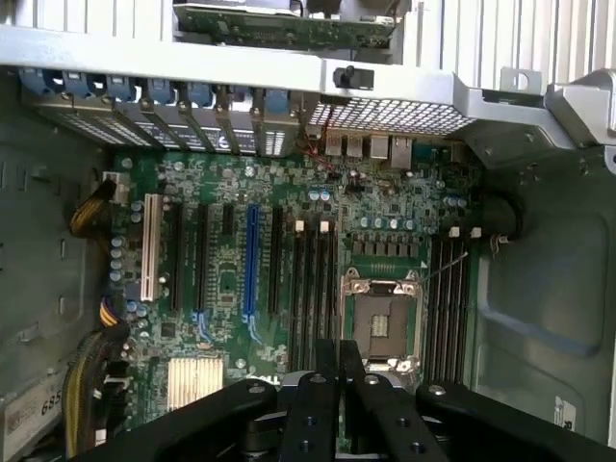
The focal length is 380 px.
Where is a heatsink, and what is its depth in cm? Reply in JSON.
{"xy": [193, 379], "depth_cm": 31.8}
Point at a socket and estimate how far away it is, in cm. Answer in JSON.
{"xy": [379, 322], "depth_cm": 33.7}
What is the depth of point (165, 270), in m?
0.32
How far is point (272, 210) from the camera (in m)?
0.32
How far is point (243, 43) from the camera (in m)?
0.31
